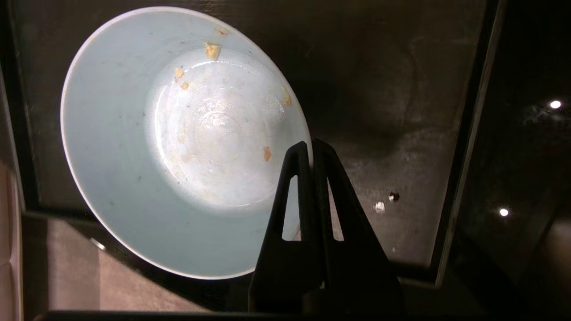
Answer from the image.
Which is closer: the dish at (x=178, y=156), the surface at (x=200, y=271)?
The closer one is the surface at (x=200, y=271).
Next, the distance between the dish at (x=178, y=156) and the tray at (x=401, y=133). I need it in centimetres.
They're about 14.6cm apart.
So is the surface at (x=223, y=62) further from the camera than 24cm, would you say?
No
